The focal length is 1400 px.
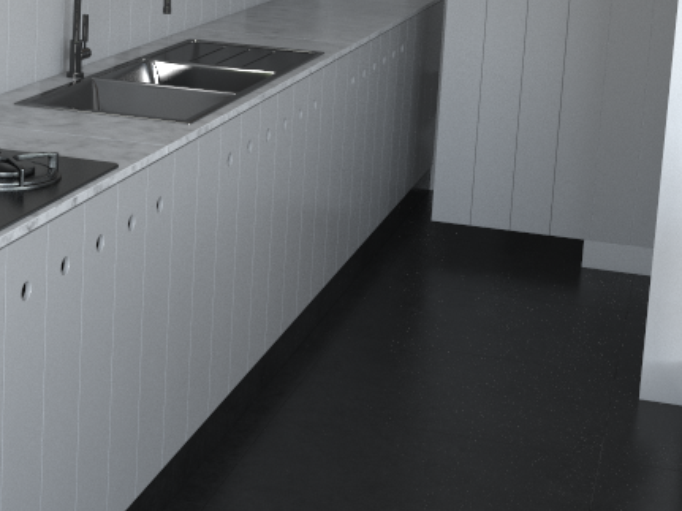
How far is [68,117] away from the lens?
10.7 feet

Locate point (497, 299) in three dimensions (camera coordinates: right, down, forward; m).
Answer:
(0.55, 0.15, 4.93)

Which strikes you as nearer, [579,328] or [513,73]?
[579,328]

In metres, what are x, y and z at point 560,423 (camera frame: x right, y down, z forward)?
(0.61, 0.46, 3.97)

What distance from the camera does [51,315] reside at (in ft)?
8.52

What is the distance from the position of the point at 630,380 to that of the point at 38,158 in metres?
2.15

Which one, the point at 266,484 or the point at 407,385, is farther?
the point at 407,385

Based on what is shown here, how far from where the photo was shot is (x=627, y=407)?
4.10m

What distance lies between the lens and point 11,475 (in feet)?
8.34

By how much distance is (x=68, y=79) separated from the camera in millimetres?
3692

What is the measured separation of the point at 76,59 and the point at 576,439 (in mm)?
1693

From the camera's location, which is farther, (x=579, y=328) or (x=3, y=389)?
(x=579, y=328)

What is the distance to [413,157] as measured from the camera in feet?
19.1

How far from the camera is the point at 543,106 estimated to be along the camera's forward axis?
5.21 metres

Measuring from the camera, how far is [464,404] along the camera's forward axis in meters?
4.06

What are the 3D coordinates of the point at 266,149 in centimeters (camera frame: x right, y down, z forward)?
(-20, -29, 376)

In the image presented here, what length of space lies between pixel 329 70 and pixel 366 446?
3.92ft

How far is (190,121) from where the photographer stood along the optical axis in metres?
3.27

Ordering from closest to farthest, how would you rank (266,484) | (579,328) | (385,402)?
(266,484), (385,402), (579,328)

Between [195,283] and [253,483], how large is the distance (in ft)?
1.76

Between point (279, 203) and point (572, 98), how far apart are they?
1.66 metres

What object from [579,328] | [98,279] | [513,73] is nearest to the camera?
[98,279]

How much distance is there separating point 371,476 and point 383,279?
1554 millimetres
